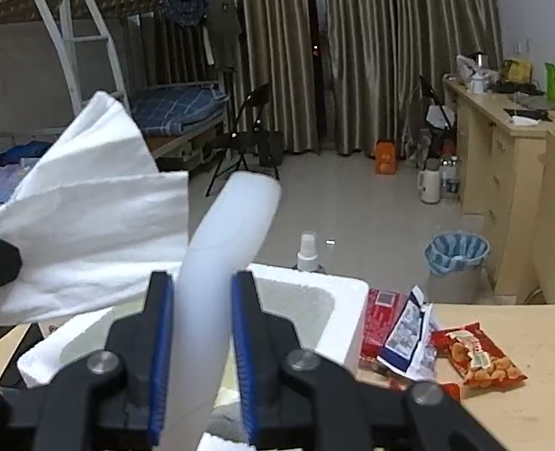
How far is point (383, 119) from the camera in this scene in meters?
3.399

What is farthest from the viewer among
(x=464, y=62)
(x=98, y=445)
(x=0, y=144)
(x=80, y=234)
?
(x=464, y=62)

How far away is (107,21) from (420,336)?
12.266 ft

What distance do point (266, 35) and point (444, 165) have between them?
191.4 cm

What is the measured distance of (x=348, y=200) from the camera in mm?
2751

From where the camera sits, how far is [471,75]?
236.1cm

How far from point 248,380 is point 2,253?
4.82 inches

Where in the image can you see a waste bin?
(455, 256)

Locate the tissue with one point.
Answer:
(93, 230)

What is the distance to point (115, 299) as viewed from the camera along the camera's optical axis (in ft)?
0.519

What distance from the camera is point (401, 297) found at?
1.545 feet

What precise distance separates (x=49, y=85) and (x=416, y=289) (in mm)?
3017

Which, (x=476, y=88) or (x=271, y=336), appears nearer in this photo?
(x=271, y=336)

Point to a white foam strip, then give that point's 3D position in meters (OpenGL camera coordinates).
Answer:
(227, 256), at (-0.015, -0.010, -0.125)

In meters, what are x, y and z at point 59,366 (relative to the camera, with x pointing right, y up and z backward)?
(-0.124, -0.088, -0.210)

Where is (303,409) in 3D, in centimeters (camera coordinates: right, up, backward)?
(0.6, -3.7, -7.6)

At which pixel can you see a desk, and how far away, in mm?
[529,149], 1337 mm

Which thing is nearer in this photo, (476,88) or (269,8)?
(476,88)

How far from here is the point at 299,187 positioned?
117.74 inches

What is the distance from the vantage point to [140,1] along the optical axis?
245.7 centimetres

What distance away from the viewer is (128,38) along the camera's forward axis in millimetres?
3452
